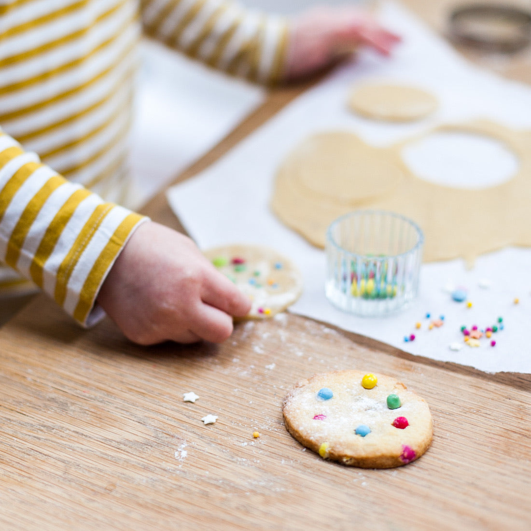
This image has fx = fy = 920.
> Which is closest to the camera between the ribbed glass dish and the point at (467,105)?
the ribbed glass dish
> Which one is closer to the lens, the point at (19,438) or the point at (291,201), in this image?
the point at (19,438)
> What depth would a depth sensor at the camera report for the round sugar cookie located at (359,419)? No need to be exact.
18 inches
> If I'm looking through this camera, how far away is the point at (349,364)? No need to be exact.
20 inches
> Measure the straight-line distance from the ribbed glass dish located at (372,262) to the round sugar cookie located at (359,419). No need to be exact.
4 inches
